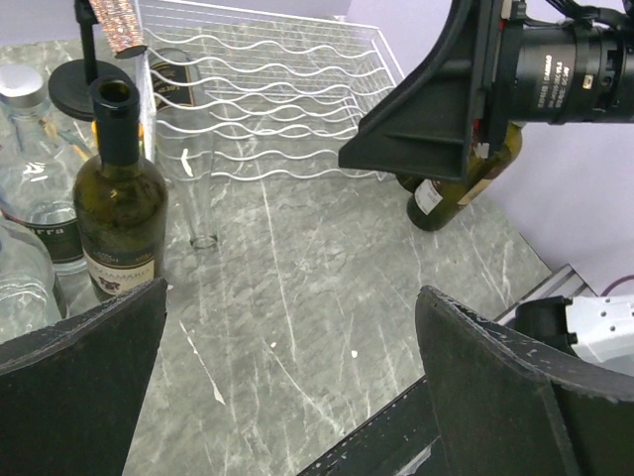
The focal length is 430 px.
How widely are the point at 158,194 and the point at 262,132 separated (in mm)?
370

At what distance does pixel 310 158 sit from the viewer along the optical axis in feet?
2.30

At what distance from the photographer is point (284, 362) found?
1.684ft

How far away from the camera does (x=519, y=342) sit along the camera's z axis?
0.10 metres

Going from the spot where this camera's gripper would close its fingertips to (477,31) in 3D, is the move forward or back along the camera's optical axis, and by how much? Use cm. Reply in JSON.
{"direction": "forward", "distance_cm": 6.5}

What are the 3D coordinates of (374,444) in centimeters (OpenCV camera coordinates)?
(6.8, 24.1, 49.8)

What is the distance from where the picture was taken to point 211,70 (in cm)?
72.7

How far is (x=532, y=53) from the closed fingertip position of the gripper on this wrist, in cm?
20.3

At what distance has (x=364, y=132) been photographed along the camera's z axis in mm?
261

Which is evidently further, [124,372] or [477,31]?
[477,31]

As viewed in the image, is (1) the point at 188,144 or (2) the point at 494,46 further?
(1) the point at 188,144

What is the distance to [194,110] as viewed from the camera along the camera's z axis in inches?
26.11

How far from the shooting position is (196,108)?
64.7 centimetres

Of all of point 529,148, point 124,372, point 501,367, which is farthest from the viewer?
point 529,148

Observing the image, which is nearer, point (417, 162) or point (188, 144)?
point (417, 162)

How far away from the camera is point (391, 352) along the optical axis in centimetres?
56.9

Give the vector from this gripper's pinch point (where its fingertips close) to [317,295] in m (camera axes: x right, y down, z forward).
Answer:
(0.010, 0.058, 0.427)

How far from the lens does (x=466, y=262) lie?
0.70 metres

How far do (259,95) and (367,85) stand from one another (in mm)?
241

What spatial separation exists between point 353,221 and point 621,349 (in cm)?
36.8

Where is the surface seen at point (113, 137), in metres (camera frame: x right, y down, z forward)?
(-0.136, -0.067, 0.281)

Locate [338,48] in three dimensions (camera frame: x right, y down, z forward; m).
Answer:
(0.044, -0.397, 0.896)

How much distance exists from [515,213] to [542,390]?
0.83 m

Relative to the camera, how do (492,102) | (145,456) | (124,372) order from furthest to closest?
1. (145,456)
2. (492,102)
3. (124,372)

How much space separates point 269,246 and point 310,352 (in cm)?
15.4

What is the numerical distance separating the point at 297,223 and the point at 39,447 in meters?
0.55

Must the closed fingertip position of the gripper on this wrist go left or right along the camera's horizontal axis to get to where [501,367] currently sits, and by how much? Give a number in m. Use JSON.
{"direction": "right", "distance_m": 0.046}
